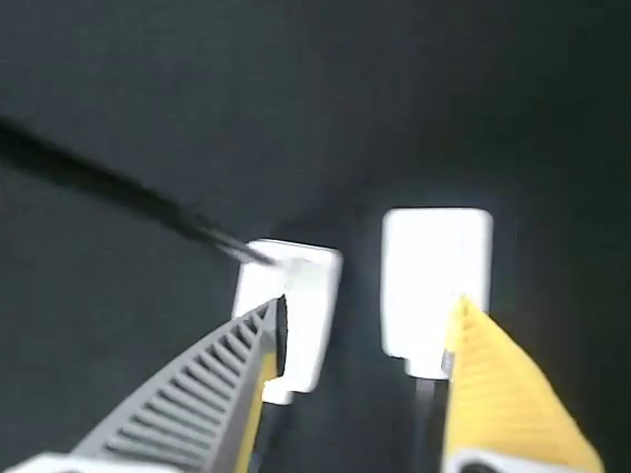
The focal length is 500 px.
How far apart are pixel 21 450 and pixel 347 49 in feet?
0.641

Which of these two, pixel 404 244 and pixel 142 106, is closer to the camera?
pixel 404 244

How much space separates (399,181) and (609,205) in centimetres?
6.6

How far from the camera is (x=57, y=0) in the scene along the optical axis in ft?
0.556

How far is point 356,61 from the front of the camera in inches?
6.38

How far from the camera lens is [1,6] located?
0.172 meters

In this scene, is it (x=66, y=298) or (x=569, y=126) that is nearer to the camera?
(x=569, y=126)

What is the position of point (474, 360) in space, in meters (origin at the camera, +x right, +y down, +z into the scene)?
(0.033, 0.026, 0.105)

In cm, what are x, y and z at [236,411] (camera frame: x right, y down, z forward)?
(-1.4, 3.2, 9.2)

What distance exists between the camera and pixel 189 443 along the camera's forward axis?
0.082 m

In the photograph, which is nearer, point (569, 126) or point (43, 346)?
point (569, 126)

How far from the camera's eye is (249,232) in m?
0.175

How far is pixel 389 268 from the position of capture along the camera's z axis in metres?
0.155

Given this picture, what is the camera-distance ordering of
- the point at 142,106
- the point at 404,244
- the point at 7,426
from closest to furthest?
the point at 404,244
the point at 142,106
the point at 7,426

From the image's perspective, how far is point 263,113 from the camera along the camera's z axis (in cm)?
16.8

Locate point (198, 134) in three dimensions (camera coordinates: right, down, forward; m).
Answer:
(-0.040, -0.035, 0.172)

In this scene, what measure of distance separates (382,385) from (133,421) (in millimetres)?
110

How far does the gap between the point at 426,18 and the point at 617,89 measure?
62 millimetres

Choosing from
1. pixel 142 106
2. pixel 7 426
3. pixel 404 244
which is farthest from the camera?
pixel 7 426

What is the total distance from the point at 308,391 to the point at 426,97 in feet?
0.356

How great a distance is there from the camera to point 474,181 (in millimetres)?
164

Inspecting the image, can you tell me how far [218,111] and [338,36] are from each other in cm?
4.6

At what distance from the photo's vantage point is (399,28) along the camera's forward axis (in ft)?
0.522
